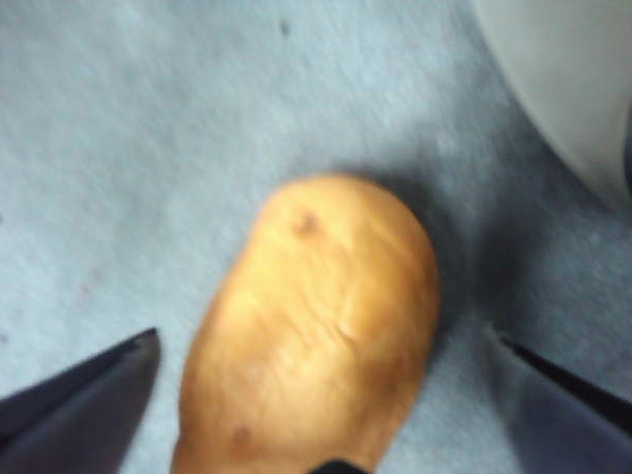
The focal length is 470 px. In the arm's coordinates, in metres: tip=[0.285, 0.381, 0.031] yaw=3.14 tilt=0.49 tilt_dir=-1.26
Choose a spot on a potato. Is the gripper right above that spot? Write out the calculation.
Potato: pixel (313, 335)
Where the gripper would land: (330, 340)
Gap right in the picture ≈ 0.001 m
Gap up in the picture ≈ 0.004 m
Picture right, in the arm's axes = (cos(yaw), sin(yaw)) = (cos(3.14), sin(3.14)) = (-1.000, 0.002)
Picture up, in the arm's axes = (-sin(yaw), cos(yaw)) = (-0.002, -1.000)
Move = gap right · picture right + gap up · picture up = 0.001 · (-1.000, 0.002) + 0.004 · (-0.002, -1.000) = (-0.001, -0.004) m
Goal = tip + move = (0.285, 0.381) + (-0.001, -0.004) = (0.284, 0.377) m
Length of the move = √((-0.001)² + (-0.004)²) = 0.004 m
Lined up (within 0.02 m)? 0.004 < 0.02, so yes
